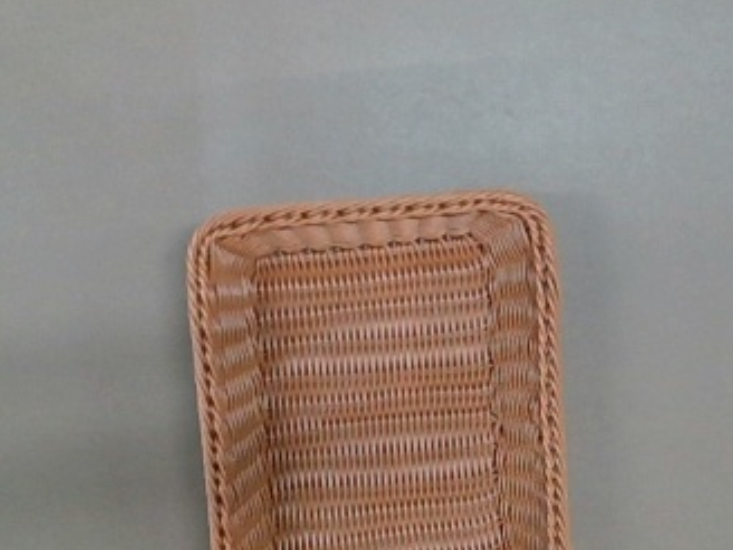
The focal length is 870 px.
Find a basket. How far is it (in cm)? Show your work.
Pixel: (376, 338)
Edges: (207, 458), (559, 429)
Apparent size = √((559 − 207)² + (458 − 429)²) = 353 px
True size ≈ 23.9 cm
Depth = focal length × true size / apparent size = 870 × 23.9 / 353 = 58.9 cm
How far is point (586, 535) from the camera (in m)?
0.656
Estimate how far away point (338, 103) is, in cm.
62.1
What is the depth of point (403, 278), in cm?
63.0
